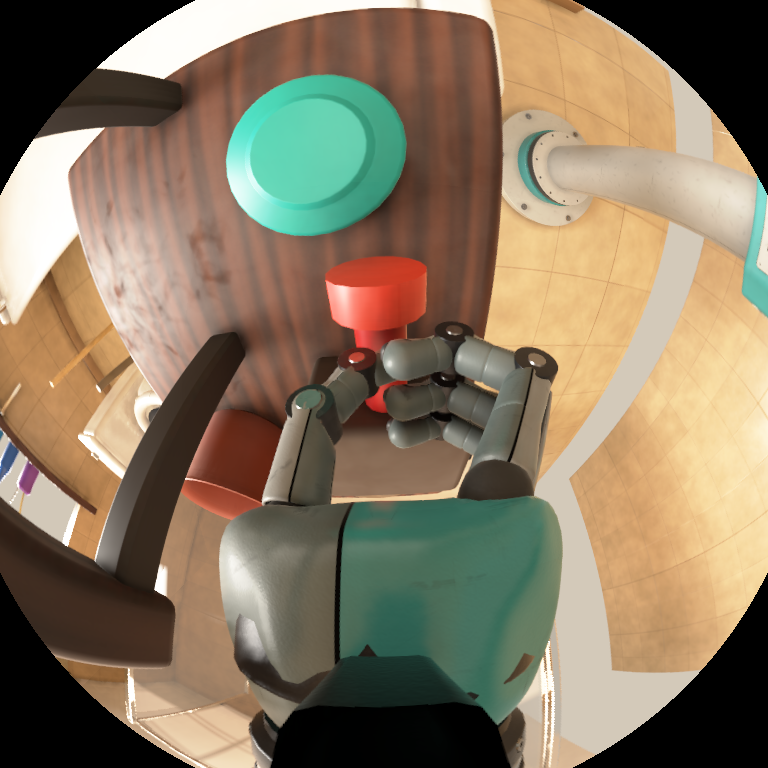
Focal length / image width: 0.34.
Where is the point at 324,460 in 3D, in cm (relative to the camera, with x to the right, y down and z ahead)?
(-1.8, 2.3, 7.2)

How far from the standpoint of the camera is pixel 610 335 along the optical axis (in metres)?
1.095

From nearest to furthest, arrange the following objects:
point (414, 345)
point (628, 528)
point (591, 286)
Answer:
point (414, 345)
point (591, 286)
point (628, 528)

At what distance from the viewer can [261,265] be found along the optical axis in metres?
0.157

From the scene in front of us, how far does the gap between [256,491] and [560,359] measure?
153.3 cm

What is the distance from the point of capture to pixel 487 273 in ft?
0.544

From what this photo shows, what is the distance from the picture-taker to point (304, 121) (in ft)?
0.238

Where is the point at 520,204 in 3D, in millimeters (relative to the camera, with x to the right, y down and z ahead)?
(491, -646, 679)

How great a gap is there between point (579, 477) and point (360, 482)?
3.269 meters

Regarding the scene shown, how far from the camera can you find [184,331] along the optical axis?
18.7 cm

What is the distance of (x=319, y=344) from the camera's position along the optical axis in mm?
206

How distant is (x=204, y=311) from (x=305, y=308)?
0.307 feet

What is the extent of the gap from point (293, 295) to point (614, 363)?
6.350 ft

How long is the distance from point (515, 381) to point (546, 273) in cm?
117.8

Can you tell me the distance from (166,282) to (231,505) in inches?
10.78

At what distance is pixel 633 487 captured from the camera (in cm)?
140.8

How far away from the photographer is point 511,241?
821mm

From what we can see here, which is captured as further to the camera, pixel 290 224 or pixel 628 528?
pixel 628 528

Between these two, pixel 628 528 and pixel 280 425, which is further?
pixel 628 528

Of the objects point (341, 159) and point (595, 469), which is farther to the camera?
point (595, 469)

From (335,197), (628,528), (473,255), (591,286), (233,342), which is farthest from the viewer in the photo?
(628,528)

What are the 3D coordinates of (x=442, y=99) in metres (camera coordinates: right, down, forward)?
(0.035, -0.168, 0.082)

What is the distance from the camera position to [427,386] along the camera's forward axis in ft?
0.302
